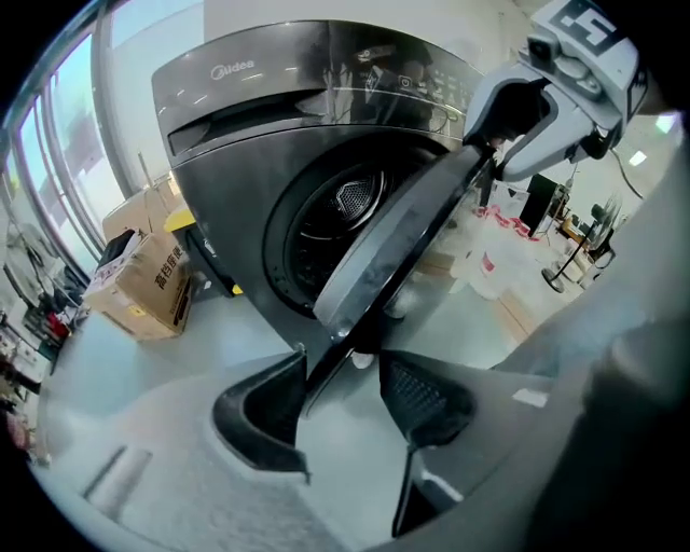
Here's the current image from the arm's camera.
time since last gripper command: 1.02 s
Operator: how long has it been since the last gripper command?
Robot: It has been 1.02 s since the last gripper command.
Operator: Estimate the camera's range to the surface at (225, 166).
Robot: 0.155 metres.
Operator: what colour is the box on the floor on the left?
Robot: brown
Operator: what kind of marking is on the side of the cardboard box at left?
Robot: printed Chinese characters
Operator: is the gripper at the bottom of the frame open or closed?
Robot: open
